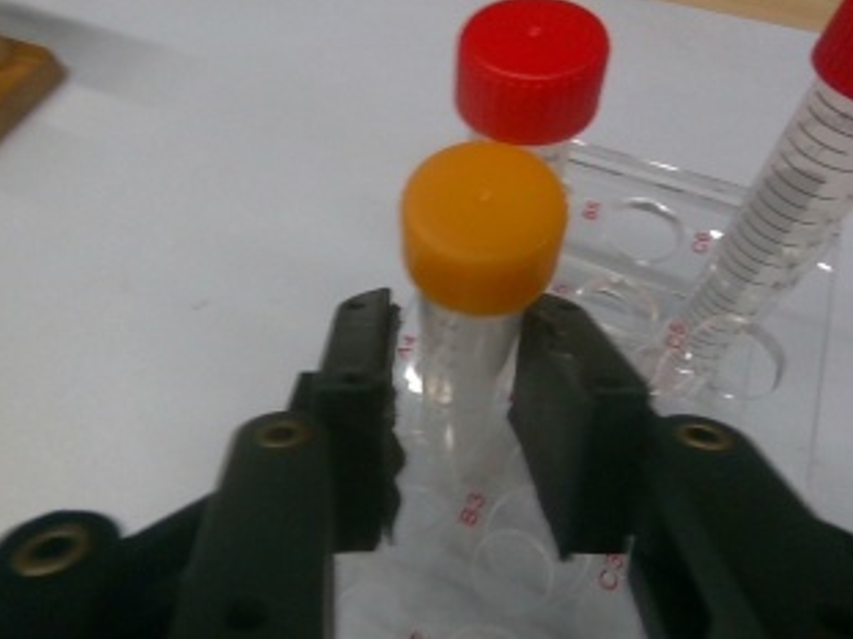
Judging by the image, how wide do you think the orange cap @ (484, 207) is?
1.6 centimetres.
Of the orange cap @ (484, 207) and the test tube @ (533, 42), which lies nearer to the camera?
1) the orange cap
2) the test tube
1) the orange cap
